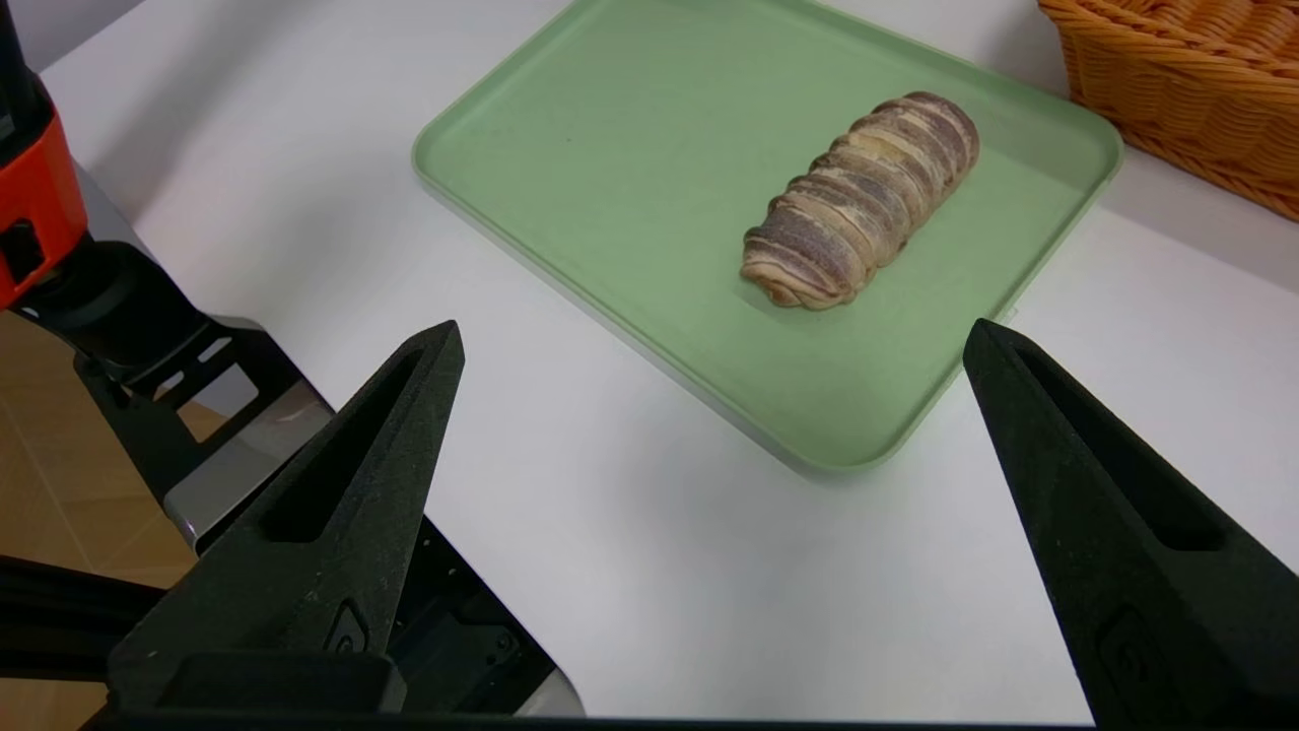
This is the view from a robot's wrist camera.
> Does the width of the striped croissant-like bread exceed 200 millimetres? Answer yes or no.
No
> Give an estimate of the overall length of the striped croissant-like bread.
147 millimetres
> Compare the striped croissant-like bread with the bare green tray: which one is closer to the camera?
The striped croissant-like bread
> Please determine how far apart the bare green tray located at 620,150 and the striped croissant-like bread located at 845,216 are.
172 millimetres
